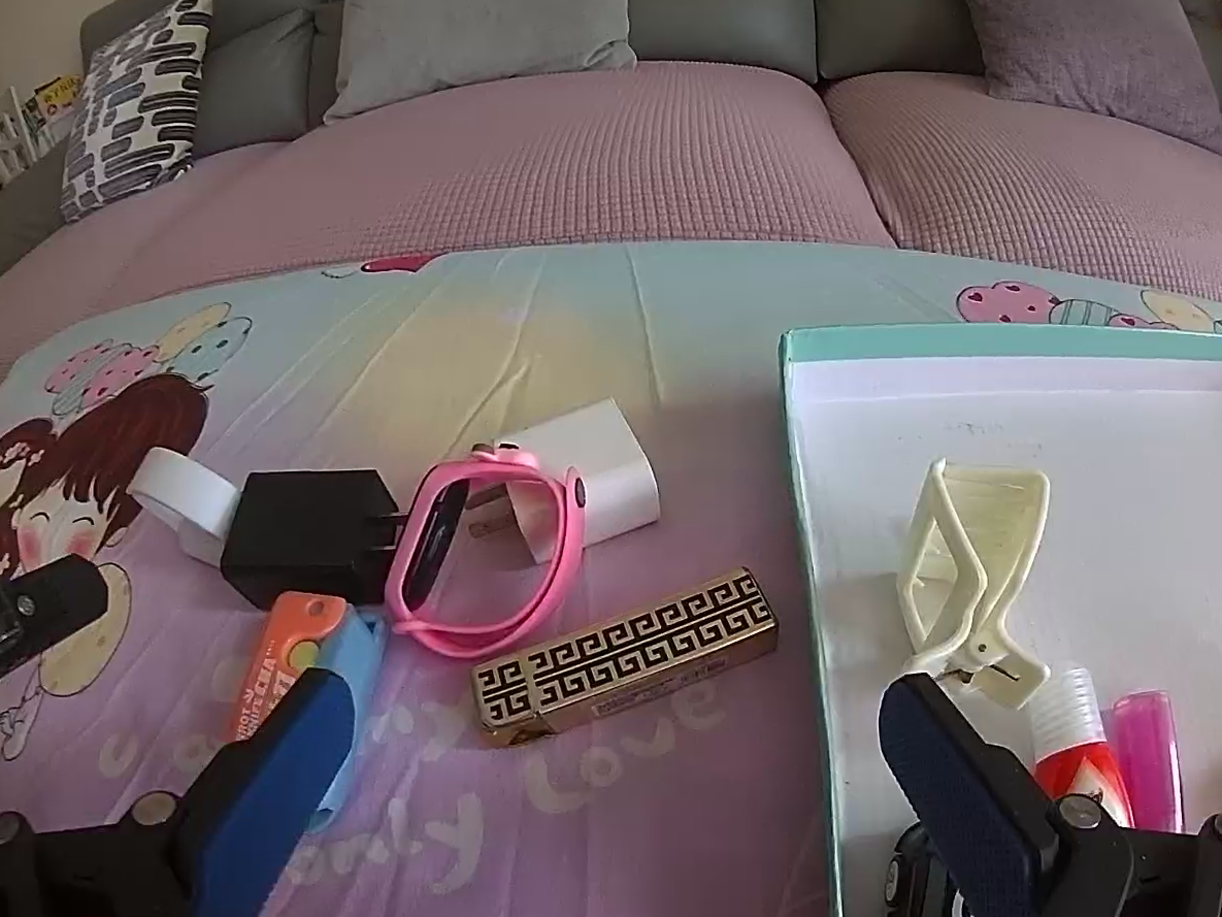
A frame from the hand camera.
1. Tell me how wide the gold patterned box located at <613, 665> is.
About 2.3cm.
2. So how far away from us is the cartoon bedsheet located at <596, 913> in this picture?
About 12.5cm.
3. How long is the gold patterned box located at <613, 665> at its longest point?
About 7.8cm.
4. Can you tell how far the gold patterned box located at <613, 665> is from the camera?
About 15.4cm.
